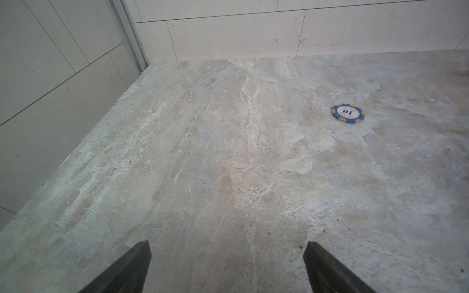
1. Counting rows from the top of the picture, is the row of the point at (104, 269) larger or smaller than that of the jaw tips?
The row number is larger for the point at (104, 269).
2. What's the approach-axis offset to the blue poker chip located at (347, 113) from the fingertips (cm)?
Looks like 16.9 centimeters.
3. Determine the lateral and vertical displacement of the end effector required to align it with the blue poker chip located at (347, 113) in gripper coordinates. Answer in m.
Shift 0.175 meters right and 0.034 meters up.
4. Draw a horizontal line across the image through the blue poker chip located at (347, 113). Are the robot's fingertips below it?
Yes.
